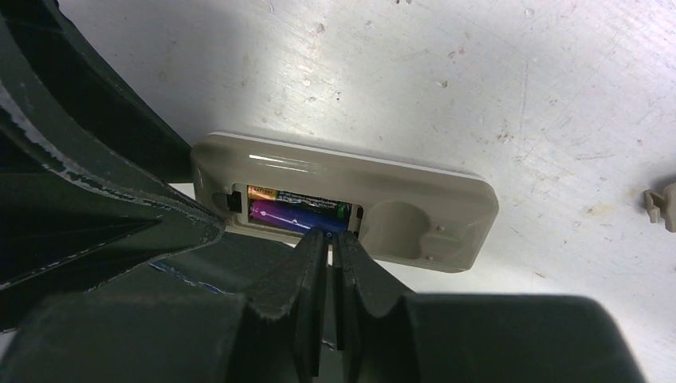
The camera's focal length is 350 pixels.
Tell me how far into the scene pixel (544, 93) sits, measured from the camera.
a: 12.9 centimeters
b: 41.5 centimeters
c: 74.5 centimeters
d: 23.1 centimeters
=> a
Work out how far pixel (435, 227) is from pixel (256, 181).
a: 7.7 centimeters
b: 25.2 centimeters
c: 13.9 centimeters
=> a
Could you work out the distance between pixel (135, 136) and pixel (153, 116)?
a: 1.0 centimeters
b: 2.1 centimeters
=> a
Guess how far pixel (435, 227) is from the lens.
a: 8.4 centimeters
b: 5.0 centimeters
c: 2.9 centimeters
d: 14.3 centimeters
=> d
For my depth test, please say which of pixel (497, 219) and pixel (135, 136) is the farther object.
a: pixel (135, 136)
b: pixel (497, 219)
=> b
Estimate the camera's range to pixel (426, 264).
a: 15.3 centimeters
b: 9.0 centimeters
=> a
